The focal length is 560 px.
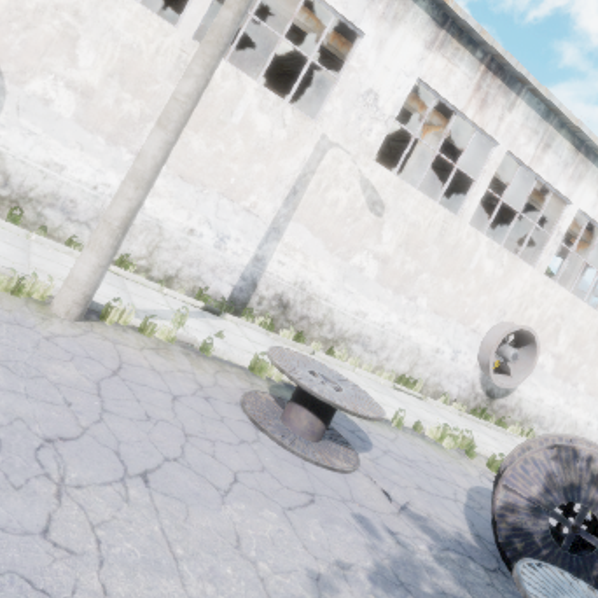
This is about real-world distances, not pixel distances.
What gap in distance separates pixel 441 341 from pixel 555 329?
16.8ft

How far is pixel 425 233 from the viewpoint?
53.8 feet

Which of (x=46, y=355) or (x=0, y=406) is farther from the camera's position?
(x=46, y=355)

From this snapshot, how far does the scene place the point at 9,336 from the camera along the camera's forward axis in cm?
693

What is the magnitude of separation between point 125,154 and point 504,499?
9.84m

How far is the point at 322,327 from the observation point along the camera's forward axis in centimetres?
1599

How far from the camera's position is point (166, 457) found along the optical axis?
6273mm

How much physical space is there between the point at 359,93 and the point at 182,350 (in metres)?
8.28

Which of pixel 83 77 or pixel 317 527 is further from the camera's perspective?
pixel 83 77

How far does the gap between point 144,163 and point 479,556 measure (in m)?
7.29

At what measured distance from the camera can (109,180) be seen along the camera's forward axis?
40.3 ft

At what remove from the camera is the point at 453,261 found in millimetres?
17211

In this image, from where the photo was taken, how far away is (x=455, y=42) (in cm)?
1466

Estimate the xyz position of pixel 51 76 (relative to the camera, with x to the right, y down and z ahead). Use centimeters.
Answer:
(-510, -463, 1109)

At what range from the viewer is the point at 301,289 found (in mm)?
15286

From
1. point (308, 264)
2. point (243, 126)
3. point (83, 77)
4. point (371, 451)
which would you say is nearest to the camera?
point (371, 451)

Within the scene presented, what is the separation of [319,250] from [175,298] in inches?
162

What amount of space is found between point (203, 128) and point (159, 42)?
2.10m

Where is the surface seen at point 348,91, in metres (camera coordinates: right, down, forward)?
(1.31, -5.43, 13.87)

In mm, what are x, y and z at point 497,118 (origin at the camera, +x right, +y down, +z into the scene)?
(6011, -5506, 16104)

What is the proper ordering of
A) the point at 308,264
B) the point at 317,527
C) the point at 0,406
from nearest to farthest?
the point at 0,406
the point at 317,527
the point at 308,264

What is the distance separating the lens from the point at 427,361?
18.1m
